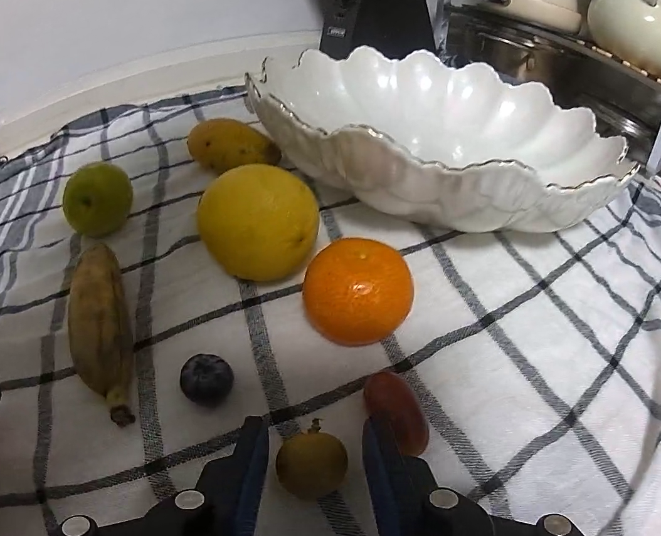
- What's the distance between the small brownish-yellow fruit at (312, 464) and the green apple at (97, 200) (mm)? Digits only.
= 194
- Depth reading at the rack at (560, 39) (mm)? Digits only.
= 391
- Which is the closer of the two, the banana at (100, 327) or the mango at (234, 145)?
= banana
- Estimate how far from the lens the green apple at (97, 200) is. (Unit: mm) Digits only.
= 201
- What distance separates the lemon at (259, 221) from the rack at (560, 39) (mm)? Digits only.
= 512
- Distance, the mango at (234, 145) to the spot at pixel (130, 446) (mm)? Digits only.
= 204
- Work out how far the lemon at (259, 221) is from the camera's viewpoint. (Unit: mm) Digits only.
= 160
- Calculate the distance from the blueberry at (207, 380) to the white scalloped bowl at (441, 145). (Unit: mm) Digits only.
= 275
